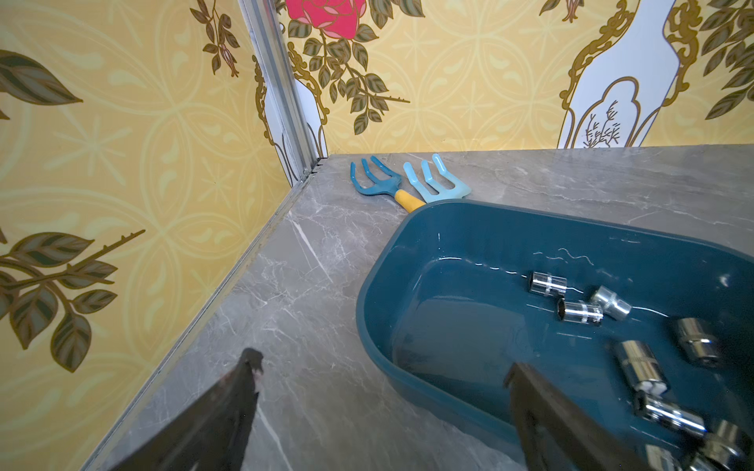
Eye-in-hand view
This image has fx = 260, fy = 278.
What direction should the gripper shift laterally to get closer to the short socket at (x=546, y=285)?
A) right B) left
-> A
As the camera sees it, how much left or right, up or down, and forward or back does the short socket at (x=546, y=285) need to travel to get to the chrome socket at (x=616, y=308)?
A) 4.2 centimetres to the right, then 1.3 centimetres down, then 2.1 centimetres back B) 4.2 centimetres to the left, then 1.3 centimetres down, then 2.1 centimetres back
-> A
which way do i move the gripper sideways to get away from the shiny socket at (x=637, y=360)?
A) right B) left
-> B
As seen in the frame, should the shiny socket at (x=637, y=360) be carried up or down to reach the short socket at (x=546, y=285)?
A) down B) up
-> B
